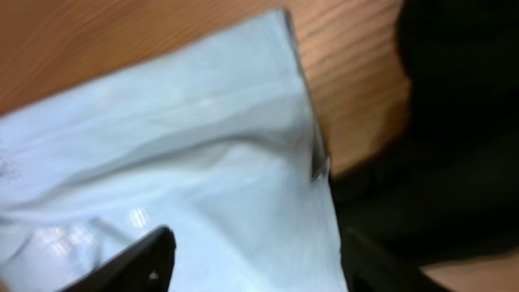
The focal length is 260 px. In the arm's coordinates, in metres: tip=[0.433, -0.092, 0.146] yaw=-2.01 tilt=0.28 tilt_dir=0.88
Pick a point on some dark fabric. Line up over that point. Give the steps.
Dark fabric: at (427, 198)
Spot straight below the gripper: (305, 123)
Gap right in the image ≈ 0.105 m
Gap up in the image ≈ -0.049 m
Image right, in the arm's axes = (cos(yaw), sin(yaw)) = (cos(-2.01), sin(-2.01)) = (-0.425, -0.905)
Image up, in the arm's axes = (-sin(yaw), cos(yaw)) = (0.905, -0.425)
Move = gap right · image right + gap up · image up = 0.105 · (-0.425, -0.905) + (-0.049) · (0.905, -0.425) = (-0.089, -0.074) m
Target = tip + move = (0.433, -0.092) + (-0.089, -0.074) = (0.344, -0.166) m
Distance to move = √((-0.089)² + (-0.074)²) = 0.116 m
Lined up already (within 0.02 m)? 0.116 ≥ 0.02, so no
